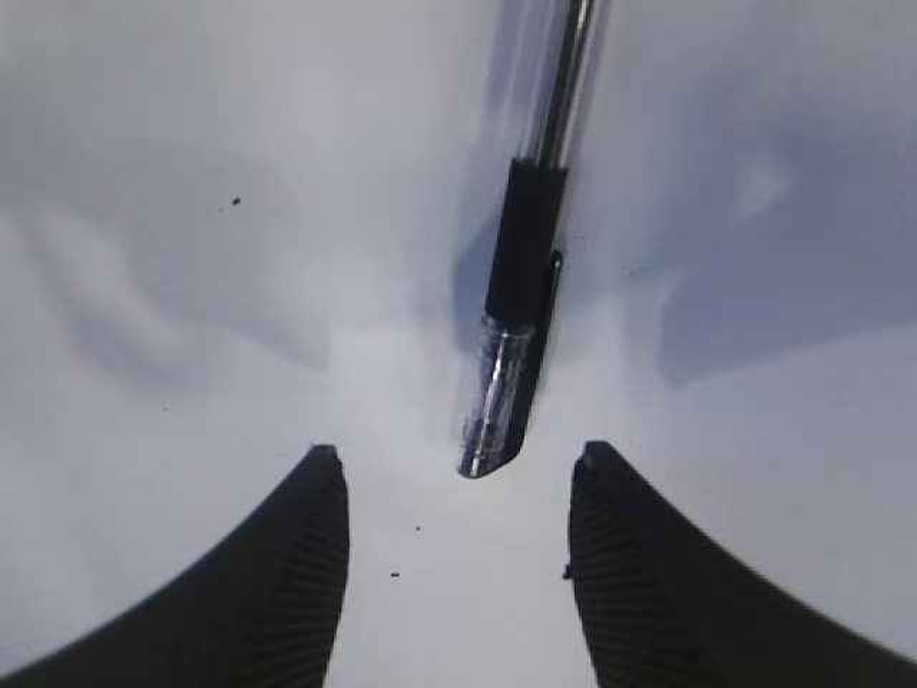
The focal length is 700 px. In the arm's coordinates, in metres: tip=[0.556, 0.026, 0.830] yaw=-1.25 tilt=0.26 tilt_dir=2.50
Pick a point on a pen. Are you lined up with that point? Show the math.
Pen: at (519, 287)
Where the gripper would land: (478, 375)
Gap right in the image ≈ 0.007 m
Gap up in the image ≈ 0.021 m
Image right, in the arm's axes = (cos(yaw), sin(yaw)) = (cos(-1.25), sin(-1.25)) = (0.315, -0.949)
Image up, in the arm's axes = (-sin(yaw), cos(yaw)) = (0.949, 0.315)
Move = gap right * image right + gap up * image up = 0.007 * (0.315, -0.949) + 0.021 * (0.949, 0.315) = (0.022, 0.000) m
New position = tip + move = (0.556, 0.026) + (0.022, 0.000) = (0.578, 0.026) m
Distance to move = sqrt(0.022^2 + 0.000^2) = 0.022 m
Lined up (within 0.02 m)? 0.022 >= 0.02, so no
